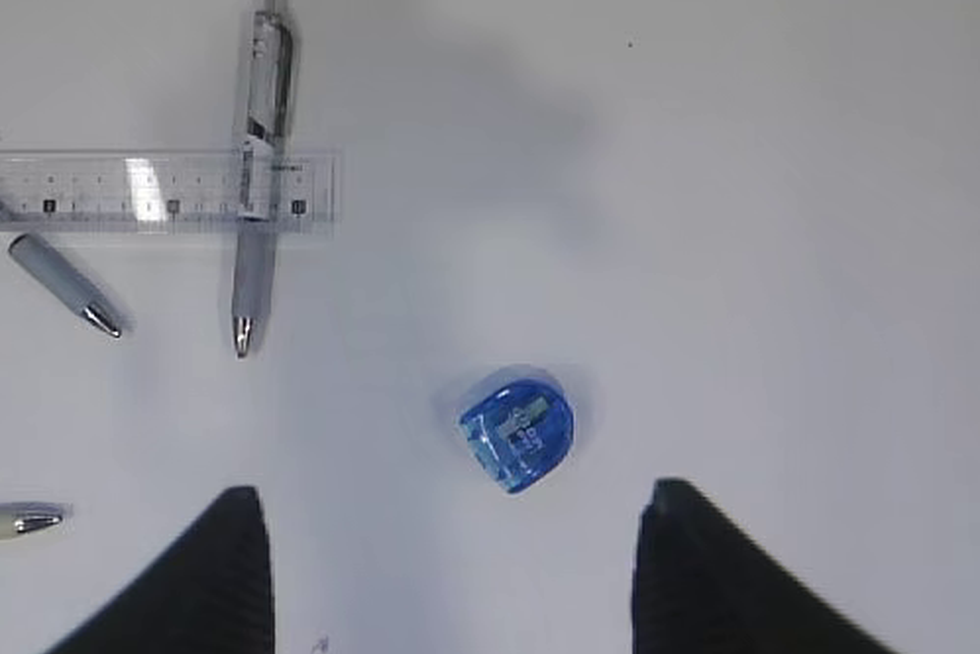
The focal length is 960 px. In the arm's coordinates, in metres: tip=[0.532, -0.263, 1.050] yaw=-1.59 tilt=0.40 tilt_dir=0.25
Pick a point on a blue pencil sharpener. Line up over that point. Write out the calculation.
Blue pencil sharpener: at (519, 433)
Spot straight below the gripper: (505, 343)
Offset right in the picture ≈ 0.006 m
Offset up in the picture ≈ -0.033 m
Picture right, in the arm's axes = (cos(yaw), sin(yaw)) = (cos(-1.59), sin(-1.59)) = (-0.019, -1.000)
Picture up, in the arm's axes = (-sin(yaw), cos(yaw)) = (1.000, -0.019)
Move = offset right · picture right + offset up · picture up = 0.006 · (-0.019, -1.000) + (-0.033) · (1.000, -0.019) = (-0.033, -0.005) m
Goal = tip + move = (0.532, -0.263) + (-0.033, -0.005) = (0.499, -0.268) m
Distance to move = √((-0.033)² + (-0.005)²) = 0.033 m
Lined up before the move (within 0.02 m)? 0.033 ≥ 0.02, so no
